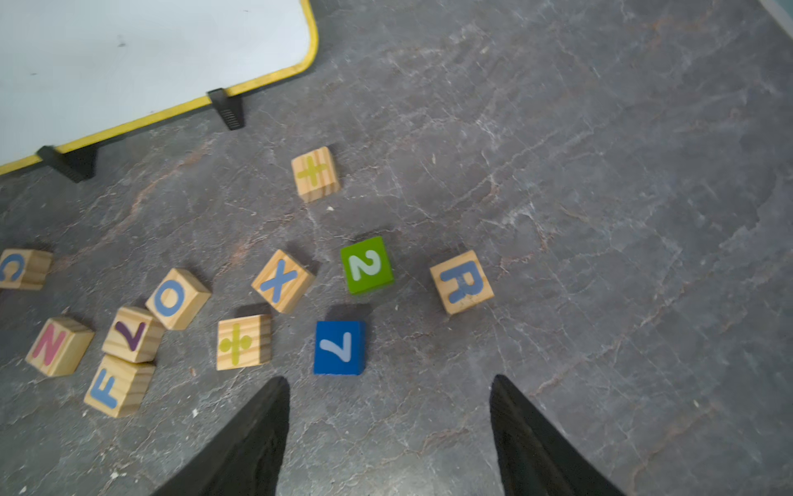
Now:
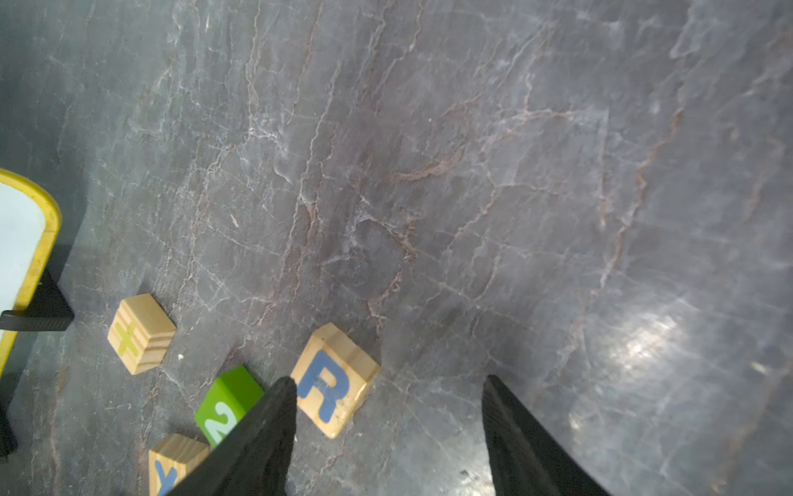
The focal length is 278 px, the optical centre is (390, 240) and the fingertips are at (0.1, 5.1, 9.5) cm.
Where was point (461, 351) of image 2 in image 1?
[547, 316]
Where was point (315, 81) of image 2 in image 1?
[537, 128]
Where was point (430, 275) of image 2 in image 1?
[550, 266]
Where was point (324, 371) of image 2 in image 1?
[467, 274]
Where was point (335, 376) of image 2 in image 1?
[473, 280]
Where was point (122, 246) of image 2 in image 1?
[328, 114]
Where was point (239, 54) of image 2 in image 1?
[496, 80]
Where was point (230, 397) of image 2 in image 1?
[382, 252]
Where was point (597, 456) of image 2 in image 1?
[596, 411]
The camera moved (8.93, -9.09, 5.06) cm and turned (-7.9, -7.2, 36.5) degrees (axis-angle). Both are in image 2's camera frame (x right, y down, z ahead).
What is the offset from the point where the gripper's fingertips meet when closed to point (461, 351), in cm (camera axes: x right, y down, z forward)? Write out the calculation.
In image 1: (547, 316)
Lens distortion: small
Without the rotation = (547, 316) rotated by (7.9, 7.2, -36.5) degrees = (598, 156)
Shift in y = 156 - 351 = -195 px
Pixels from centre = 156 - 240 = -84 px
Depth = (focal length * move down - pixels from centre * move ahead) / shift = (278 * (-9.09) - (-84) * 5.06) / (-195) = (-2527.02 - (-425.04)) / (-195) = -2101.98 / (-195) = 10.8 cm
Right of the camera ~ 2.8 cm
Down from the camera ~ 4.0 cm
Offset = (right, down, depth) - fingertips = (2.8, 4.0, 10.8) - (0.1, 5.1, 9.5) = (2.7, -1.1, 1.3) cm
Is that point where the fingertips would close? no
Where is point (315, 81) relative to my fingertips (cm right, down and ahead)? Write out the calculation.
In image 1: (537, 128)
Lens distortion: small
Without the rotation = (537, 128) rotated by (7.9, 7.2, -36.5) degrees = (472, -16)
Shift in x = 472 - 315 = 157 px
Pixels from centre = 472 - 390 = 82 px
Depth = (focal length * move right - pixels from centre * move ahead) / shift = (278 * 8.93 - 82 * 5.06) / 157 = (2482.54 - 414.92) / 157 = 2067.62 / 157 = 13.2 cm
Right of the camera ~ -3.5 cm
Down from the camera ~ -7.1 cm
Offset = (right, down, depth) - fingertips = (-3.5, -7.1, 13.2) - (0.1, 5.1, 9.5) = (-3.6, -12.2, 3.7) cm
Is that point where the fingertips would close? no
